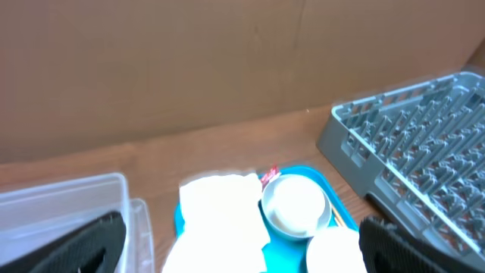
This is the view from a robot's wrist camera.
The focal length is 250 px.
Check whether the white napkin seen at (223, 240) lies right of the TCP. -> Nope.
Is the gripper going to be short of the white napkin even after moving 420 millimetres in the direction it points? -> Nope.
